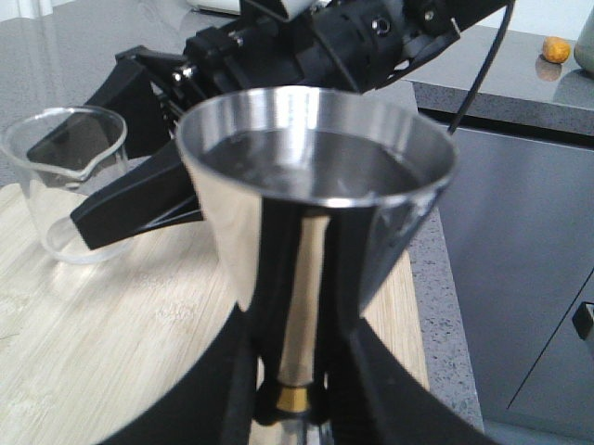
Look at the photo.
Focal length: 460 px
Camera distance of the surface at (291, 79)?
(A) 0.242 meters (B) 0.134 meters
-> (A)
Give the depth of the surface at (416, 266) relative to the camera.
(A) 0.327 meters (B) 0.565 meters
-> (A)
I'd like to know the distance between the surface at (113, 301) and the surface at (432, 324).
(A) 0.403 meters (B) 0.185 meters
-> (B)
